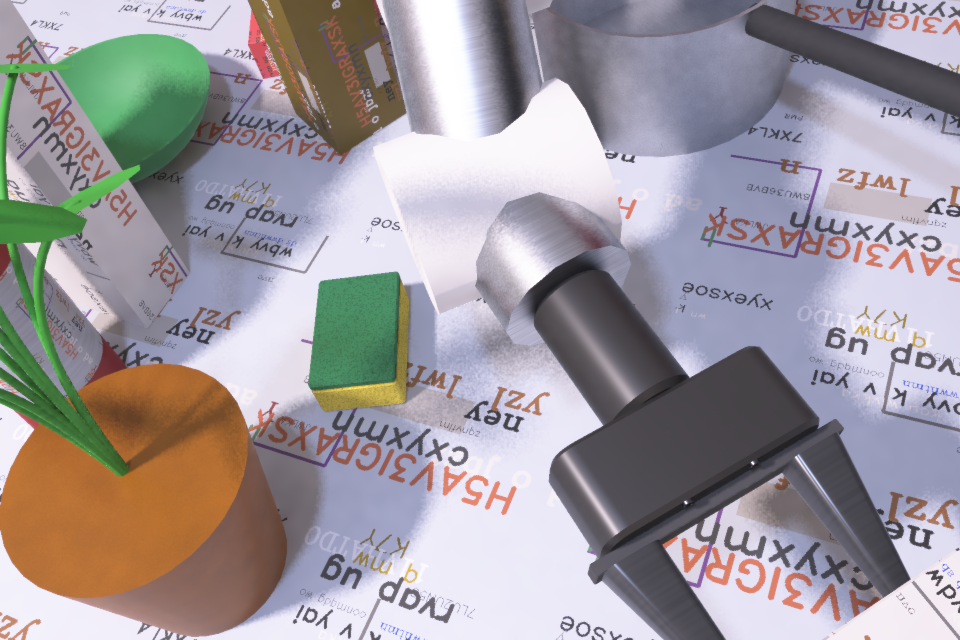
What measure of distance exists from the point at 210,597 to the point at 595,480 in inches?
9.59

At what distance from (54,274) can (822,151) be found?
57.9cm

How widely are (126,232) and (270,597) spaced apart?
27.8 cm

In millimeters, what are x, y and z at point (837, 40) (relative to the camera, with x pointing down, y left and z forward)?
(-173, -221, 596)

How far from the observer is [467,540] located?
581 mm

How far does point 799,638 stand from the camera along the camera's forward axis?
515 millimetres

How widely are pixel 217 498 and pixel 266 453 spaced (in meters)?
0.156

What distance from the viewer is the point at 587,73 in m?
0.697

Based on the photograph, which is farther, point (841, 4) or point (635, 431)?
point (841, 4)

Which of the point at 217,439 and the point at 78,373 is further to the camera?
the point at 78,373

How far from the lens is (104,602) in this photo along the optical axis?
0.476 meters

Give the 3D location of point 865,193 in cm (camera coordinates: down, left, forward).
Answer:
(-9.0, -27.4, 68.4)

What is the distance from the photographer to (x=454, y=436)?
62.5 centimetres

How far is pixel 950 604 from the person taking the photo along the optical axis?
311 mm

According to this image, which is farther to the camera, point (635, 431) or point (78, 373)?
point (78, 373)

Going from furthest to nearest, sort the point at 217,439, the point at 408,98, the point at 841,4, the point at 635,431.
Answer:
the point at 841,4
the point at 217,439
the point at 408,98
the point at 635,431

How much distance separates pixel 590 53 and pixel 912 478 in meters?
0.350

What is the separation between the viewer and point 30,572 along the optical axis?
47.9 cm

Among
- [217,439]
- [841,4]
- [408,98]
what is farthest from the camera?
[841,4]

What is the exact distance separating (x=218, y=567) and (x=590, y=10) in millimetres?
570

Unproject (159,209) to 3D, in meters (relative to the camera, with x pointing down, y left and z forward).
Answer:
(-0.092, 0.266, 0.800)

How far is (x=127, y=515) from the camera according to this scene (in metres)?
0.489

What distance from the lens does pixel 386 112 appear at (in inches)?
31.62
